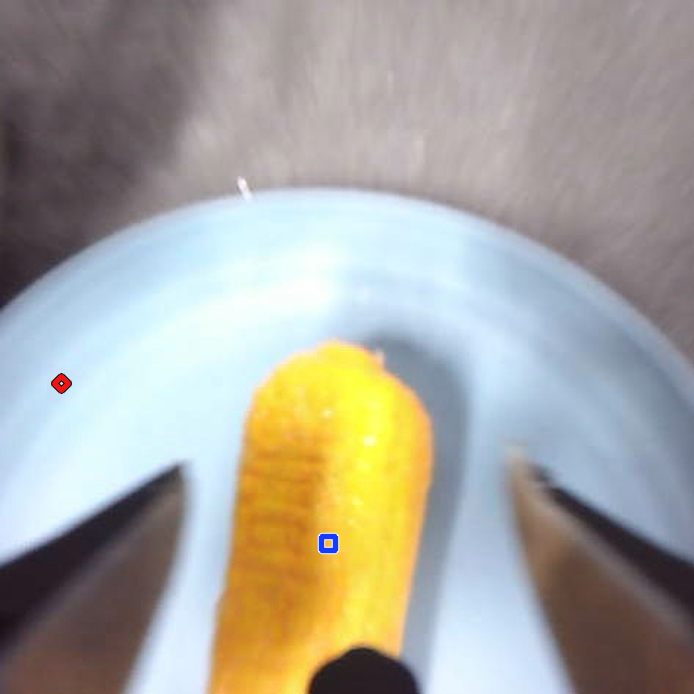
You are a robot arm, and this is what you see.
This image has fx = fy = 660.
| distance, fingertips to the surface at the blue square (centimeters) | 1.5 |
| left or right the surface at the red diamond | left |
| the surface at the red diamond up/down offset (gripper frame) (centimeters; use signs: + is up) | 0.5 |
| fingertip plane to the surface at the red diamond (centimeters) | 3.6 |
